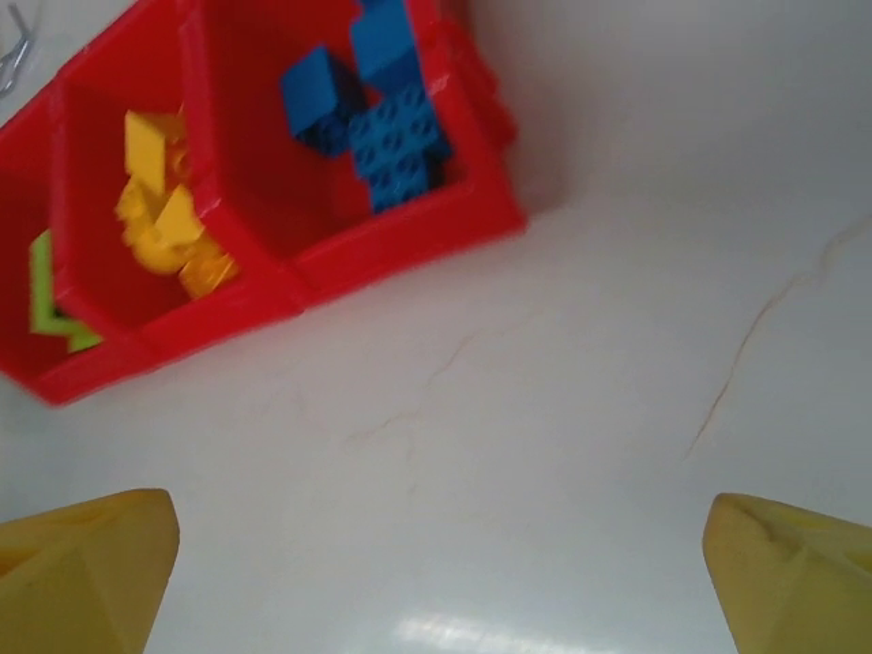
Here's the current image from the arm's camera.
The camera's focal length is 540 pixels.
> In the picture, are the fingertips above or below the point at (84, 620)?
above
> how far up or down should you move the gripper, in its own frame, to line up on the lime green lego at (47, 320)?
down by 0.068 m
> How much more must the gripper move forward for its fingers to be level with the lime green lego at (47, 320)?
roughly 0.215 m
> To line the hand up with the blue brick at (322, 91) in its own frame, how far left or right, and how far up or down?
left by 0.058 m, up by 0.058 m
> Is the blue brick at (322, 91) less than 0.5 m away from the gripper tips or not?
yep
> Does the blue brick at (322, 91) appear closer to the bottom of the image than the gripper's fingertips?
nope
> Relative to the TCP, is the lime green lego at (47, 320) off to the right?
nope
